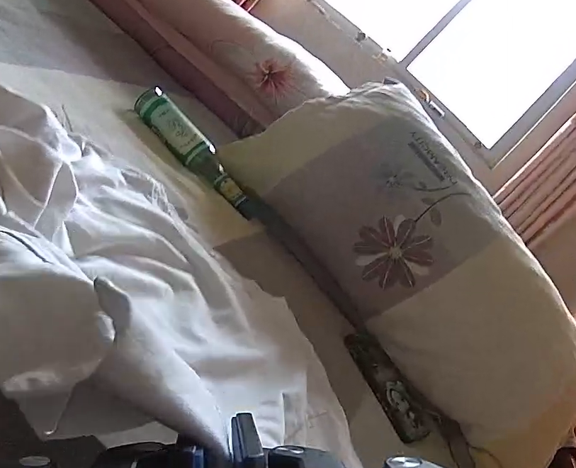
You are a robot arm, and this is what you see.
[request] What's the camera depth reading for pixel (125,260) (inches)? Roughly is fine. Return JSON.
[reply] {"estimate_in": 18}
[request] Give me the range from the camera to pixel (168,6). (in inches) Roughly is fine. Return JSON.
[reply] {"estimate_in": 42}
[request] Which is at less depth: pixel (208,123) or pixel (480,399)? Return JSON.
[reply] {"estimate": "pixel (480,399)"}
[request] For this image, determine the depth of pixel (487,42). (in inches) Roughly is fine. Return JSON.
[reply] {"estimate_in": 103}
[request] How far away from the viewer does pixel (398,213) sit (inches)? Roughly is fine. Return JSON.
[reply] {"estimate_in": 29}
[request] Report the depth value at pixel (270,382). (in inches) Roughly is fine. Return JSON.
[reply] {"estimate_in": 18}
